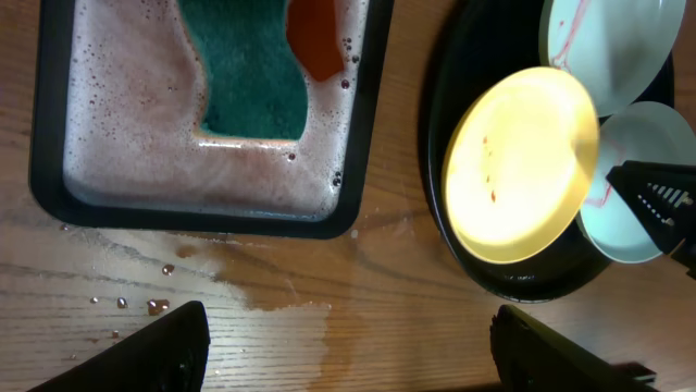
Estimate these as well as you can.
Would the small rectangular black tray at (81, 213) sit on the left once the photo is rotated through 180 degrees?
no
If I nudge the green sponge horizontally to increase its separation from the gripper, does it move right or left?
left
